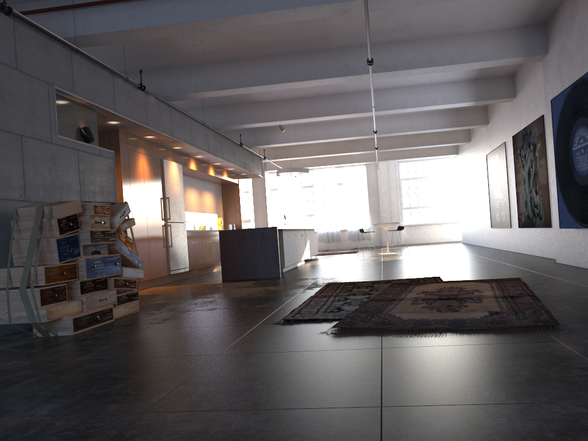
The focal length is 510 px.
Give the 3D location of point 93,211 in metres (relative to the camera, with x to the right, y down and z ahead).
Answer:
(-2.28, -0.21, 5.22)

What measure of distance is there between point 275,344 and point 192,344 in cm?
67

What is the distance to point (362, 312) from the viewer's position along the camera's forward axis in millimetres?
4622

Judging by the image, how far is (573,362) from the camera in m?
2.70

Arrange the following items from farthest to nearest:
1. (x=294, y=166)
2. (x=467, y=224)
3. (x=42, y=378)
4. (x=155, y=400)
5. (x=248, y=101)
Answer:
1. (x=294, y=166)
2. (x=467, y=224)
3. (x=248, y=101)
4. (x=42, y=378)
5. (x=155, y=400)

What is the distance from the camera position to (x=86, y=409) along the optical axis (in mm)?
2485

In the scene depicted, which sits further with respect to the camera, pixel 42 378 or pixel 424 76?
pixel 424 76

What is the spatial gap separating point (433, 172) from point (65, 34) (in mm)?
18554

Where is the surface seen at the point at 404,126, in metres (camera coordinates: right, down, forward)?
(2.52, -3.00, 14.44)

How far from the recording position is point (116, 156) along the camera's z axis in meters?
8.40

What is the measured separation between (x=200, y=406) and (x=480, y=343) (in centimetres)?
184

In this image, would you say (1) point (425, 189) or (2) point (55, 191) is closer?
(2) point (55, 191)

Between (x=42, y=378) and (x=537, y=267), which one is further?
(x=537, y=267)

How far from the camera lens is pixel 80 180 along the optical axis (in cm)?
638

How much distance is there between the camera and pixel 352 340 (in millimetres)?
3634

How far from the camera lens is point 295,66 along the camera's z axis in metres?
8.96

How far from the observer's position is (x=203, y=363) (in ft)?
10.7

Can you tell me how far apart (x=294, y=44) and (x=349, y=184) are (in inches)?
580

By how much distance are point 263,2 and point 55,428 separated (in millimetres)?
5302

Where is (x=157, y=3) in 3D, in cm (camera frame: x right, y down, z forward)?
(-195, -281, 627)

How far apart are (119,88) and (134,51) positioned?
1.21 meters

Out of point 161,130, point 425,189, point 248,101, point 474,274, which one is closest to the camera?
point 474,274

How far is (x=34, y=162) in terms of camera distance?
5.55m
